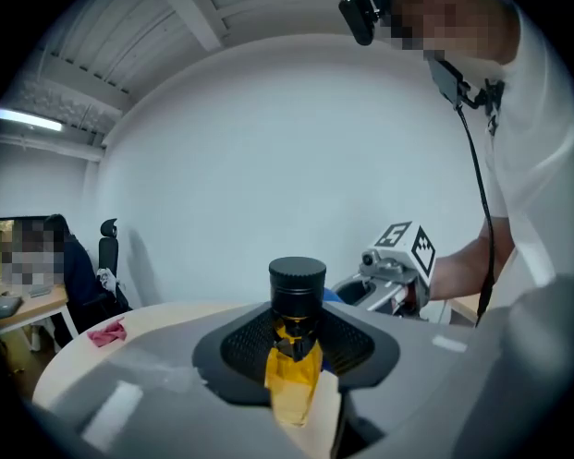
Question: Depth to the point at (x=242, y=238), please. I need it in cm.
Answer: Approx. 75.7 centimetres.

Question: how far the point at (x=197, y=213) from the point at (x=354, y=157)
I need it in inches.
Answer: Approx. 38.5 inches.

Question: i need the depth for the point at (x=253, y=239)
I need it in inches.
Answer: Approx. 29.5 inches.

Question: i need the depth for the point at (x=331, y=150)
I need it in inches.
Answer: Approx. 26.2 inches.

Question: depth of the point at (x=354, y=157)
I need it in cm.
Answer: Approx. 65.3 centimetres.

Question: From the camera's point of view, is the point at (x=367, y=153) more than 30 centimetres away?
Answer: Yep.

